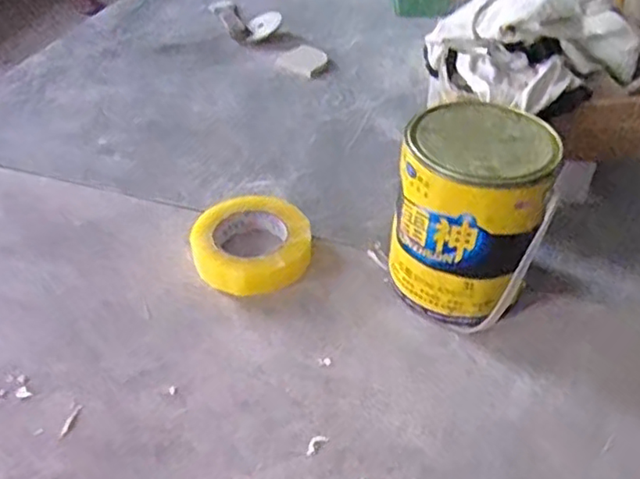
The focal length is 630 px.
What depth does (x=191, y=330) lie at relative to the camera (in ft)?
2.04

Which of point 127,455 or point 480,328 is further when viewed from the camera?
point 480,328

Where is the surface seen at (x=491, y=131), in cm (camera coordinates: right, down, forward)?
(15.6, -9.8, 56.4)

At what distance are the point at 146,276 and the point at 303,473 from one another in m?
0.28

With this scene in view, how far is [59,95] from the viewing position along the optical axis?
932 mm

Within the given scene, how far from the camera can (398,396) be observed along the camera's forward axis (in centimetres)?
55.9

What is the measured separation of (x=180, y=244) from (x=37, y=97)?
1.325 feet

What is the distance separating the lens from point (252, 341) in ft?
2.01

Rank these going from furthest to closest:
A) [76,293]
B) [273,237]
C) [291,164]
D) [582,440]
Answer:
[291,164]
[273,237]
[76,293]
[582,440]

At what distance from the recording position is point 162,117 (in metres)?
0.89

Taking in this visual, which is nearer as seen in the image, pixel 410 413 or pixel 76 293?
pixel 410 413

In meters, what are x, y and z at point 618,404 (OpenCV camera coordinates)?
(0.263, 0.146, 0.543)

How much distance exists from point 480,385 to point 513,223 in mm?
153

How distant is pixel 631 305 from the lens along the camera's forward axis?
63.1cm

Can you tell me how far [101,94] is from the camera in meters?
0.92

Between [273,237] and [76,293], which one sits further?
[273,237]

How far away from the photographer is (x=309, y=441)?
1.744 ft

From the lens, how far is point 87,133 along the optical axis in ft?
2.90

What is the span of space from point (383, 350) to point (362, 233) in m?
0.18

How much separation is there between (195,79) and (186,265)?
40.6cm

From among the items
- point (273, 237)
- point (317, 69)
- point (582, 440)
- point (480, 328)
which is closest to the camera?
point (582, 440)

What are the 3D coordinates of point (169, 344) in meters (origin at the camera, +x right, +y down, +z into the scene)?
(-0.144, 0.101, 0.610)

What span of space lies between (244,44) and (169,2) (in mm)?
256
